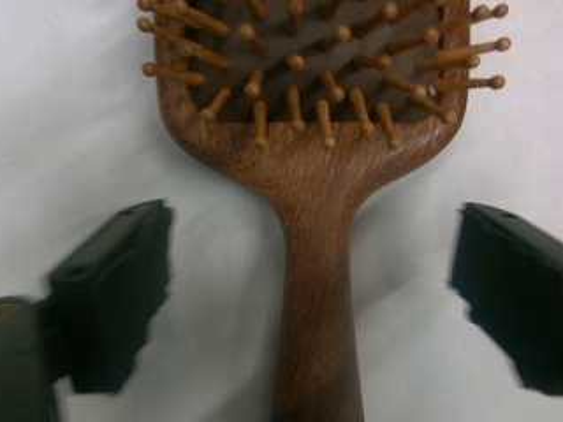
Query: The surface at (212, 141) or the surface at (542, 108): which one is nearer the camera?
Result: surface at (212, 141)
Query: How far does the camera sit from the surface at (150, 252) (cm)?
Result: 7.9
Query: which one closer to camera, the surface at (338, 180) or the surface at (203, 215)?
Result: surface at (338, 180)
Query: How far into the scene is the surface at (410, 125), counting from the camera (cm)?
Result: 8.8
